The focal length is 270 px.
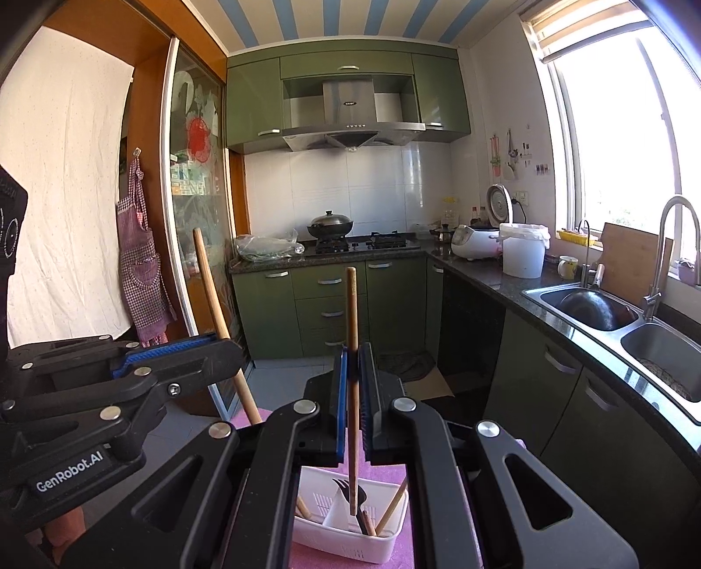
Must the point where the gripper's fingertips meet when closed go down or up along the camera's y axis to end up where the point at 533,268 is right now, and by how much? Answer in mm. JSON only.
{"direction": "up", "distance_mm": 122}

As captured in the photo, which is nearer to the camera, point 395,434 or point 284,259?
point 395,434

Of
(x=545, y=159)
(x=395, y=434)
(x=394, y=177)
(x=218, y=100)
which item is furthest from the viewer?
(x=394, y=177)

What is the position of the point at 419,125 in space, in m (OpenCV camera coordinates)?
(0.458, -1.052, 1.470)

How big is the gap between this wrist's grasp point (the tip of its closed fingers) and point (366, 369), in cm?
2.6

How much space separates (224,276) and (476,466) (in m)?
1.752

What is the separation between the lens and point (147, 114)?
2.691ft

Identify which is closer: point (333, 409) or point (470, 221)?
point (333, 409)

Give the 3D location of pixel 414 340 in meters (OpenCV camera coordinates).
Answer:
(0.478, 0.371, 1.873)

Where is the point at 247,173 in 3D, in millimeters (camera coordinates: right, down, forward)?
(-818, -935, 1947)

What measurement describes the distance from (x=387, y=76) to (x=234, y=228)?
1.574m

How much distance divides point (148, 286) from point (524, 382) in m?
1.576

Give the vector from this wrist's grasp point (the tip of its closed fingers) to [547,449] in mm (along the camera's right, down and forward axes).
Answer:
(600, 446, 404)

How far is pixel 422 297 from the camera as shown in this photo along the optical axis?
5.780ft

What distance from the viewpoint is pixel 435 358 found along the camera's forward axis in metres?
1.673

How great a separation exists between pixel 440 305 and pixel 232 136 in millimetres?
1753

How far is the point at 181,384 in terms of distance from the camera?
0.082m

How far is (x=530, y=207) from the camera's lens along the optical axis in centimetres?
124.6

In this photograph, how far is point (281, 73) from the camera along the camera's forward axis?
1384mm

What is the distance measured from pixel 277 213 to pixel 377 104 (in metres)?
1.230

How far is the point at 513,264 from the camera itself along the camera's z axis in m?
1.006

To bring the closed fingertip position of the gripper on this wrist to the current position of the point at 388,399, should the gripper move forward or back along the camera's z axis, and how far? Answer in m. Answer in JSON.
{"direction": "back", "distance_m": 0.040}

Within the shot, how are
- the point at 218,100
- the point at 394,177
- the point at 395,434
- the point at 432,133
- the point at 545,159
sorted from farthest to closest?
the point at 394,177 > the point at 432,133 > the point at 218,100 > the point at 545,159 > the point at 395,434

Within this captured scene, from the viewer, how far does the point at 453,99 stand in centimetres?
149.7

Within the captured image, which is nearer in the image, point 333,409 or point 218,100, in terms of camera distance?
point 333,409

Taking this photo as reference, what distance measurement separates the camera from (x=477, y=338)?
1078mm

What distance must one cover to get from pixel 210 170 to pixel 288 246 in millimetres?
730
